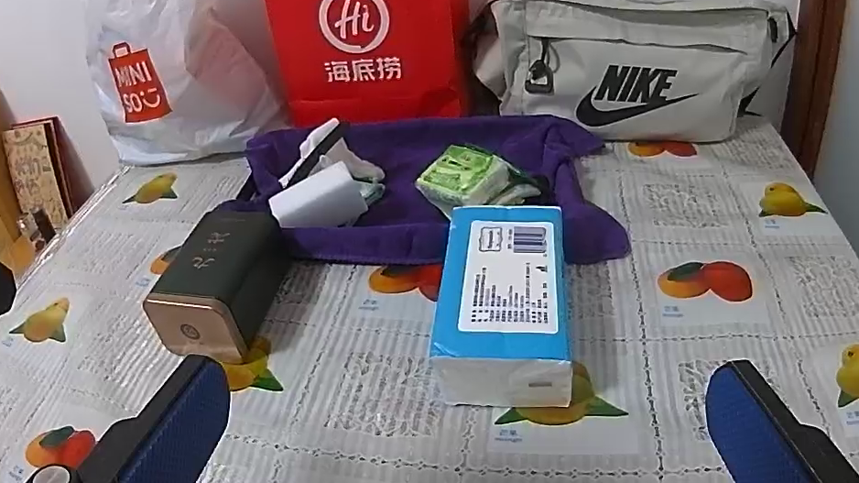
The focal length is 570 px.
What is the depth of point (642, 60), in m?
0.606
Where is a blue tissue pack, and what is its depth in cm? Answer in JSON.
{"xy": [504, 301], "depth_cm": 37.6}
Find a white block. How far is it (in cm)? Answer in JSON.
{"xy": [320, 200], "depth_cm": 50.2}
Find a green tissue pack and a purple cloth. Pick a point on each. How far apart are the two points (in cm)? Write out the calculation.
Green tissue pack: pixel (458, 172), depth: about 50.9 cm
Purple cloth: pixel (504, 136), depth: about 65.2 cm
Difference across the image: about 7.0 cm
Depth difference = 65.2 - 50.9 = 14.3 cm
Distance = sqrt(difference across the image^2 + depth difference^2) = sqrt(7.0^2 + 14.3^2) = 15.9 cm
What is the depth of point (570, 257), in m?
0.487
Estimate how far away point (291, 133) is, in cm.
65.9
